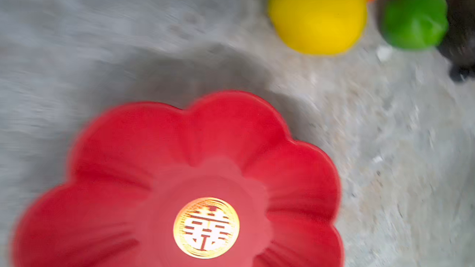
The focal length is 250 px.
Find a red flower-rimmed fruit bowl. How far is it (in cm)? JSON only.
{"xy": [104, 206], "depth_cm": 20.0}
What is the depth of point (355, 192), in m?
0.290
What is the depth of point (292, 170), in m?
0.233
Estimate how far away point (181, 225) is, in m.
0.240
